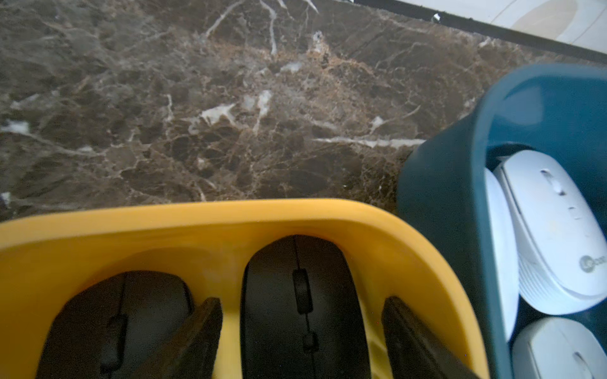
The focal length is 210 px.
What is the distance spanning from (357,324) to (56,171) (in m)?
0.16

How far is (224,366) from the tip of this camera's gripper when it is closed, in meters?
0.05

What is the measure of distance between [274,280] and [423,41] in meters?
0.19

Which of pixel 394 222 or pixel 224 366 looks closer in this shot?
pixel 394 222

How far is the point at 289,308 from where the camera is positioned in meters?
0.09

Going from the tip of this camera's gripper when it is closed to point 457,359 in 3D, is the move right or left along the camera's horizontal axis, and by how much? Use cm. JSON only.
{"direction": "right", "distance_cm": 4.6}

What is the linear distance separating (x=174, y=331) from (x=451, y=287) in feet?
0.33

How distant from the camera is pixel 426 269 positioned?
2.59 inches

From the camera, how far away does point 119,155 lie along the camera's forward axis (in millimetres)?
114

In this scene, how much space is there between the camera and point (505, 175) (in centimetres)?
13.5

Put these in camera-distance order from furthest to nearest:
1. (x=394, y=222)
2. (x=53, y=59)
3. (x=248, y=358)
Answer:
(x=53, y=59)
(x=248, y=358)
(x=394, y=222)

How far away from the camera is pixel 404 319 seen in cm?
7.7

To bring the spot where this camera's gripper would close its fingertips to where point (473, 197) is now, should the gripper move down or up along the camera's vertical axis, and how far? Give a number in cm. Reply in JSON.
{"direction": "up", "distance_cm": 4.8}

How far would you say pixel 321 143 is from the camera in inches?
5.32

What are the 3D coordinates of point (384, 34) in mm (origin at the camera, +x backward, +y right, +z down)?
(-157, 63, -108)

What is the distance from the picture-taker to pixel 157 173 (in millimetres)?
116

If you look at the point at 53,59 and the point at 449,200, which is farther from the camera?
the point at 53,59

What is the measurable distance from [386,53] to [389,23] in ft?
0.08

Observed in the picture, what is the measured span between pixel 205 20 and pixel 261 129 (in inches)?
2.94

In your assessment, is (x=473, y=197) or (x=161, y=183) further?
(x=161, y=183)

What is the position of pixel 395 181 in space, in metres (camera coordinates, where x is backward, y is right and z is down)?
(-0.140, 0.063, -0.005)

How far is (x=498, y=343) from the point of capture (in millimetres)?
67

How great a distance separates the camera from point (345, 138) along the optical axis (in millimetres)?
139

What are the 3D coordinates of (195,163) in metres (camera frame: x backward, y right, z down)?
(-0.120, -0.059, -0.014)

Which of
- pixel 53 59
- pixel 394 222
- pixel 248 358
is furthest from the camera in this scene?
pixel 53 59

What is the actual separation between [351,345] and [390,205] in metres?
0.08

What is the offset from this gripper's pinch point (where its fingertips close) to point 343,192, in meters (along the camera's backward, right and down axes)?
(-0.038, 0.027, -0.048)
